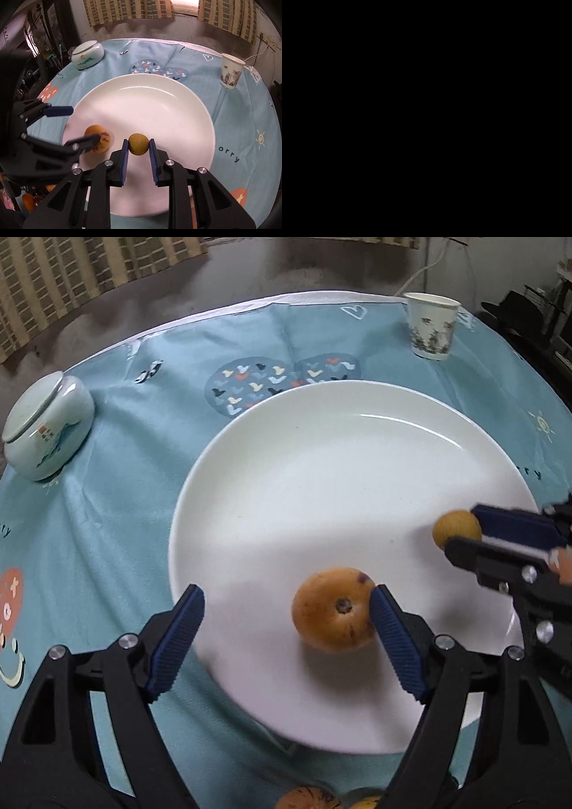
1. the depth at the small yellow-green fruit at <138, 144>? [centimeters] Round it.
12cm
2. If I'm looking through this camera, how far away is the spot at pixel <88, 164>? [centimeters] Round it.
15cm
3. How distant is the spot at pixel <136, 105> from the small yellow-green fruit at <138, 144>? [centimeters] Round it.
11cm
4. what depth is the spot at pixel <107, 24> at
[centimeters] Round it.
81cm
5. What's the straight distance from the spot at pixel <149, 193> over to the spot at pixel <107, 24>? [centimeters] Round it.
133cm
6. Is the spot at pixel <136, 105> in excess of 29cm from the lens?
nope
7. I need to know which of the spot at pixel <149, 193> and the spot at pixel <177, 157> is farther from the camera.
the spot at pixel <177, 157>
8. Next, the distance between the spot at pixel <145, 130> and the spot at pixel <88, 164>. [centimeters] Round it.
11cm
